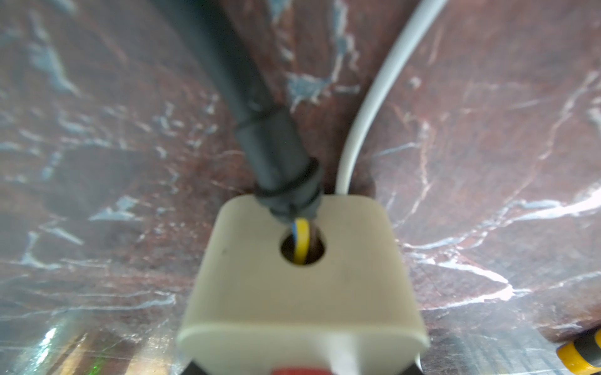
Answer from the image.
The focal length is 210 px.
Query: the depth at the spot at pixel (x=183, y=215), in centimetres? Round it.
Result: Its depth is about 6 cm.
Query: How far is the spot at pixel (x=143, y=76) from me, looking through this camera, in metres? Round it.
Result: 0.04 m, roughly.
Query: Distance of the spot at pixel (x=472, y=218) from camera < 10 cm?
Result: yes
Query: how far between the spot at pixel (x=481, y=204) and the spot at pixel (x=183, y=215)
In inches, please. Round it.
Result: Roughly 4 in.
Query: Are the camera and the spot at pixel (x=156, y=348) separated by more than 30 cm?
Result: no
